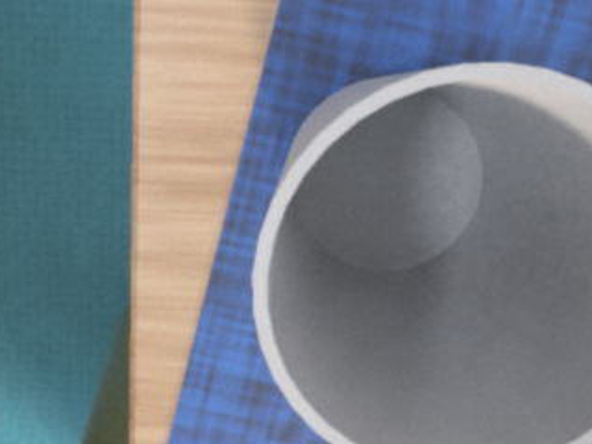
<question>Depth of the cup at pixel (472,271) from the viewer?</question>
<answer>0.287 m</answer>
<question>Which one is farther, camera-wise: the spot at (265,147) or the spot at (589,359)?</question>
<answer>The spot at (265,147)</answer>
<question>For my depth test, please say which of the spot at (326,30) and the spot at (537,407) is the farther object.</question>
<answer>The spot at (326,30)</answer>
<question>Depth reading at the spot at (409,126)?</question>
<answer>0.296 m</answer>
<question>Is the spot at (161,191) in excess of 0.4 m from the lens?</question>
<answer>No</answer>
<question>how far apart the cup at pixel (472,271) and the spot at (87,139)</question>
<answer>0.780 m</answer>
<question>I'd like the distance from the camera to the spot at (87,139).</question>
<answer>1.011 m</answer>
